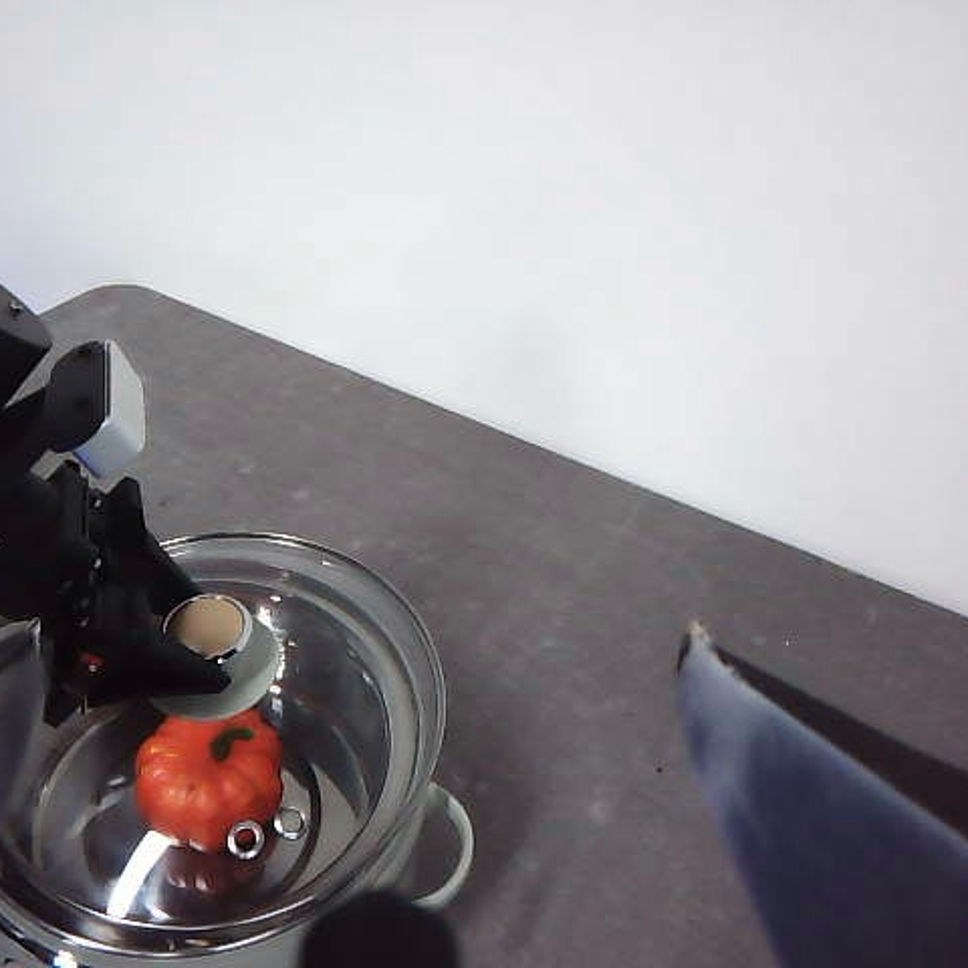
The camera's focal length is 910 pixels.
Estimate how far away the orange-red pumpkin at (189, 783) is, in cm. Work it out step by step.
Actual size ≈ 8.1 cm
Edge pixels: (134, 783), (283, 783)
Size in the image = 283 - 134 = 149 px
Depth = focal length × actual size / size in the image = 910 × 8.1 / 149 = 49.5 cm
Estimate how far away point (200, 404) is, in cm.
92.9
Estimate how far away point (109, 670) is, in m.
0.409
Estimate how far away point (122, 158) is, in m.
1.014
